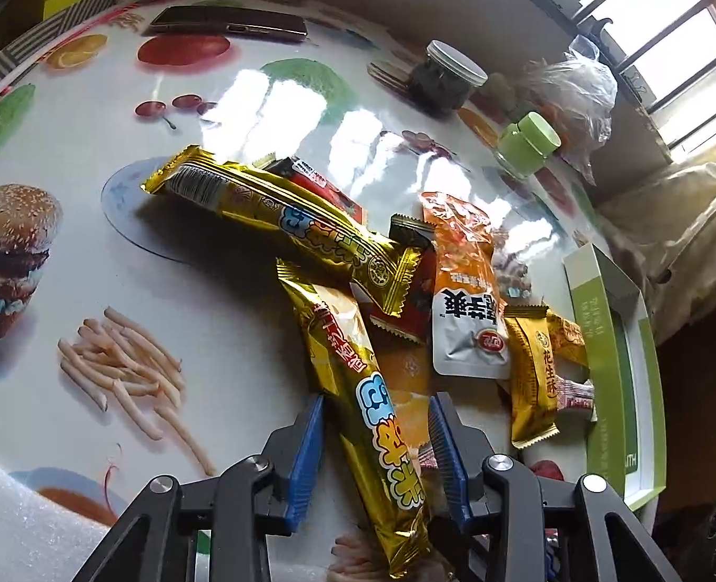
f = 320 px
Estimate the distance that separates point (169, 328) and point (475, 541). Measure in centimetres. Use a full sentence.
The distance separating point (169, 328) and point (475, 541) is roughly 14.2 centimetres.

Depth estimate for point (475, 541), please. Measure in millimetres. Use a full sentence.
From the viewpoint of this photo, point (475, 541) is 85 millimetres away.

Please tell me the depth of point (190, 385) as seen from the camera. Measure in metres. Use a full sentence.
Point (190, 385) is at a depth of 0.107 metres.

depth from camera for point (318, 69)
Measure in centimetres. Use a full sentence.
In camera coordinates, point (318, 69) has a depth of 23.7 centimetres.

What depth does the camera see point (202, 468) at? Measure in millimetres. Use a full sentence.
The depth of point (202, 468) is 96 millimetres.

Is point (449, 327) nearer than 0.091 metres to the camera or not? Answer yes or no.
No.

